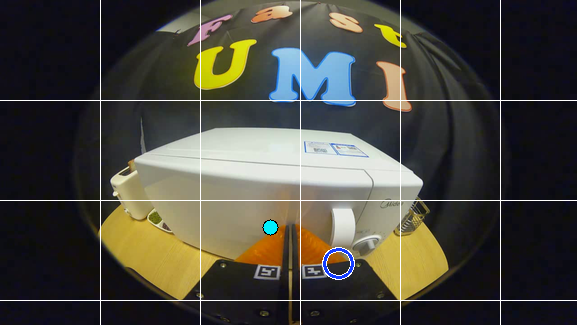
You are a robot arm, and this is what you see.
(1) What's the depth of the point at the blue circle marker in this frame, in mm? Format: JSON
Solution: {"answer_mm": 68}
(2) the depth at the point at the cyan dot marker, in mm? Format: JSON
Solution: {"answer_mm": 145}
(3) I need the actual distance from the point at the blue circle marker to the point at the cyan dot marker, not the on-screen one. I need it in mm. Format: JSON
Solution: {"answer_mm": 93}
